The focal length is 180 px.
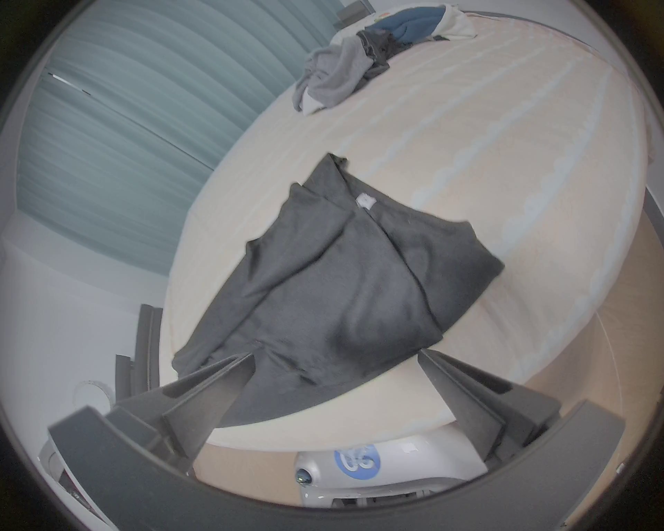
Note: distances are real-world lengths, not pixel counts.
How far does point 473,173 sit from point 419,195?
0.175 ft

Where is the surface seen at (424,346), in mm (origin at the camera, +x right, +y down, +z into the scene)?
(62, 54, 107)

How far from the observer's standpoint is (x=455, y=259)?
0.105 m

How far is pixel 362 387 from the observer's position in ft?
0.398

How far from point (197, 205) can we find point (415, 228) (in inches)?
48.29

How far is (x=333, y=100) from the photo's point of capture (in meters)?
0.279

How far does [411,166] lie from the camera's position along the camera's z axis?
15.7cm

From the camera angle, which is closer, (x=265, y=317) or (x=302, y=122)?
(x=265, y=317)

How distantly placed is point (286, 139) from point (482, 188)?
42.1cm

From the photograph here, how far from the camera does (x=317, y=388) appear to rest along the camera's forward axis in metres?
0.130

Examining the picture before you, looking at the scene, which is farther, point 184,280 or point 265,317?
point 184,280

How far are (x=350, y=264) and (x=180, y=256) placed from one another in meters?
0.995

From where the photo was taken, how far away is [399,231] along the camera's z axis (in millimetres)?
132

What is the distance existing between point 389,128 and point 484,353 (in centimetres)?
25.5

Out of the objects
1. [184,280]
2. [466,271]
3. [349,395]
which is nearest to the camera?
[466,271]

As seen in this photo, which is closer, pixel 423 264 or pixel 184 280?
pixel 423 264

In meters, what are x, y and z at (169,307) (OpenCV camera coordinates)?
(-0.703, 0.181, 0.604)

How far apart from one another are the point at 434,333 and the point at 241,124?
1.659m

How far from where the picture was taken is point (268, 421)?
0.520 feet

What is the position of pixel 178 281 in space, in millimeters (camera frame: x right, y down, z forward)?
(-623, 66, 593)

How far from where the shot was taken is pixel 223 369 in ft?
0.211

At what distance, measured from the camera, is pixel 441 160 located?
0.456ft

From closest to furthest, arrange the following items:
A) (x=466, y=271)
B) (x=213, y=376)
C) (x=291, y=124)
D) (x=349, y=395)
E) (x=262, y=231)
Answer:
(x=213, y=376), (x=466, y=271), (x=349, y=395), (x=262, y=231), (x=291, y=124)
